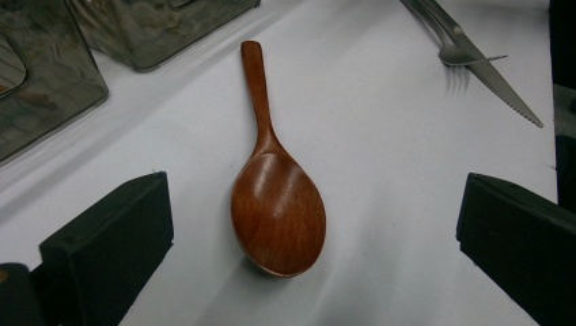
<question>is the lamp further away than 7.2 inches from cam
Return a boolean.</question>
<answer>I don't see the lamp anywhere in the frame.</answer>
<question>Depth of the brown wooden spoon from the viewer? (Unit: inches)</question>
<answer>5.2 inches</answer>
